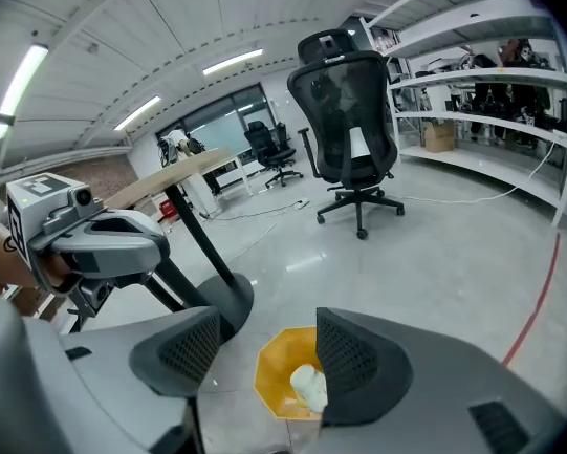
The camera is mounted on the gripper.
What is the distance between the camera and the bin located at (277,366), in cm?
~35.3 cm
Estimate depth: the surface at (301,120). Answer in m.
~4.180 m
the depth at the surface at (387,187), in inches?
~60.2 in
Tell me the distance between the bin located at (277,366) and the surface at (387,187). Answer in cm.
~179.6 cm
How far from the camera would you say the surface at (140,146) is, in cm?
~358.8 cm
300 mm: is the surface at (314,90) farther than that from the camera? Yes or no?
yes
